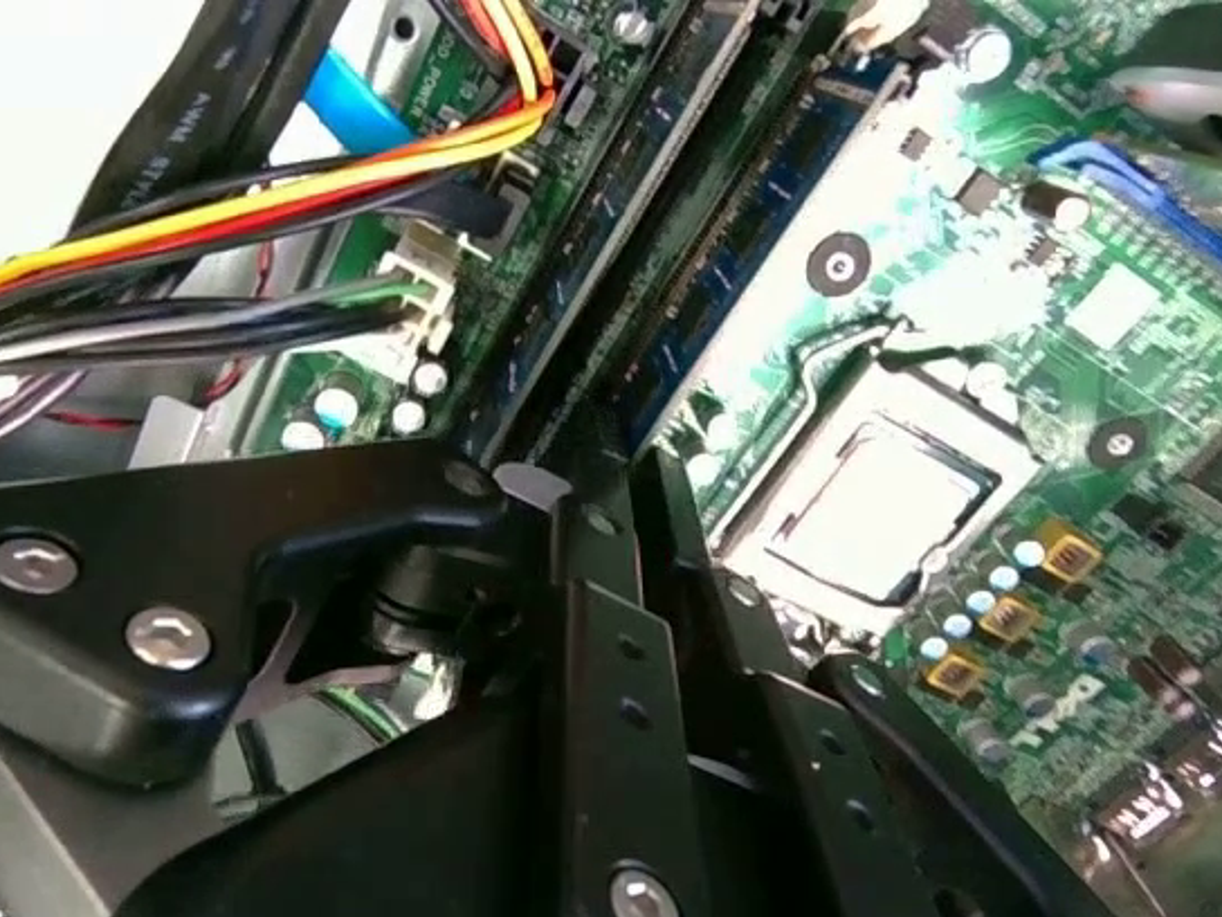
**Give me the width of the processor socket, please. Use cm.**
5.4 centimeters

